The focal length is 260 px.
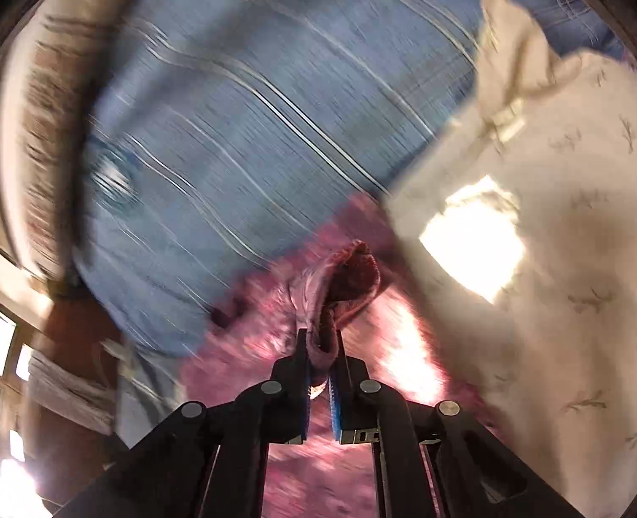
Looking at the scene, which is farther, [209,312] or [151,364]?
[151,364]

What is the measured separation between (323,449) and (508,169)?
0.231m

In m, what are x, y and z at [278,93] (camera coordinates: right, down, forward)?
(-0.032, -0.138, 0.181)

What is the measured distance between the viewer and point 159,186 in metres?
0.266

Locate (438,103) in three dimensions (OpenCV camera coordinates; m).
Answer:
(0.087, -0.114, 0.151)

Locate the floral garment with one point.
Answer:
(345, 279)

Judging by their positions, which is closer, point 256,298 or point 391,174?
point 391,174

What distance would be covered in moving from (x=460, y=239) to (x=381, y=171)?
3.30 inches

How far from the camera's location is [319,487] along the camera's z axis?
132 mm

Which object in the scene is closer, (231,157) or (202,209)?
(231,157)

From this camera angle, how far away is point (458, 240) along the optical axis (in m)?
0.152

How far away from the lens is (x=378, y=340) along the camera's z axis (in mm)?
173

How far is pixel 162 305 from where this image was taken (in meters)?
0.398

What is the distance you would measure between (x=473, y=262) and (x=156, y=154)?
32.4 cm

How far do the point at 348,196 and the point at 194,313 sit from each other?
313 millimetres

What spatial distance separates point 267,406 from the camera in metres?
0.069

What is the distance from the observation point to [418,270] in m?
0.170

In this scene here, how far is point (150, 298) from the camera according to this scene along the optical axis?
0.401 metres
